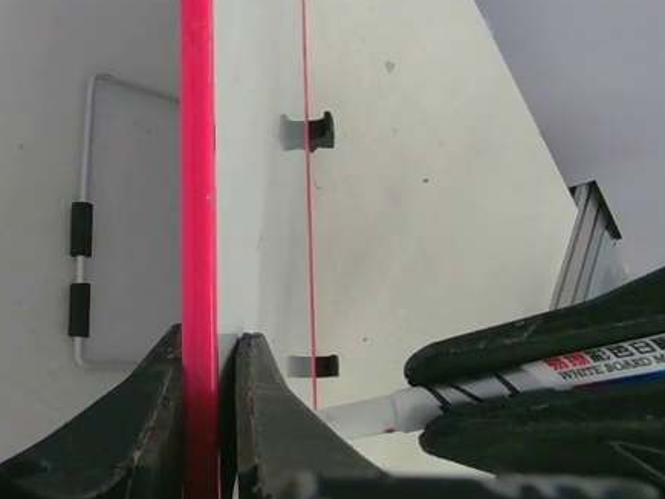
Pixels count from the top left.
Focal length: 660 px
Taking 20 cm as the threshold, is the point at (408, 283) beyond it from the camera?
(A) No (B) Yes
B
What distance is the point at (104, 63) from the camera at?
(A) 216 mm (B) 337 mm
B
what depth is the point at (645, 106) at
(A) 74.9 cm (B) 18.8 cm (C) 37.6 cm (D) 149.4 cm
A
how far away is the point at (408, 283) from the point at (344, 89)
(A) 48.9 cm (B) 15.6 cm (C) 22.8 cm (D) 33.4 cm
B
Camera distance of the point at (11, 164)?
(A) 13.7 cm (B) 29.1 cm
B
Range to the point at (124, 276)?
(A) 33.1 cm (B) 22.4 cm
A
